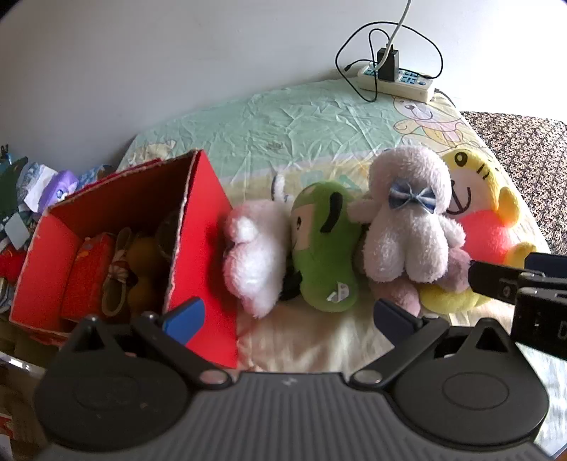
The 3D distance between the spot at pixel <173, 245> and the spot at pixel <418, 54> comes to 670 millimeters.
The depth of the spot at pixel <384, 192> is 204 millimeters.
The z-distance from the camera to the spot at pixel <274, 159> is 409 millimeters.
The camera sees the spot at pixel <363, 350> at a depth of 232 millimeters.
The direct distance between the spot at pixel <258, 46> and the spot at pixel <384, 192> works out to 487 millimeters.
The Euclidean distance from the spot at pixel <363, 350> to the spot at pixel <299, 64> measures 578 millimeters.
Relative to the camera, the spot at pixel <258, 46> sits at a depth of 468 millimeters.
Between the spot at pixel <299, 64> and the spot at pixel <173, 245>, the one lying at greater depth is the spot at pixel <299, 64>.
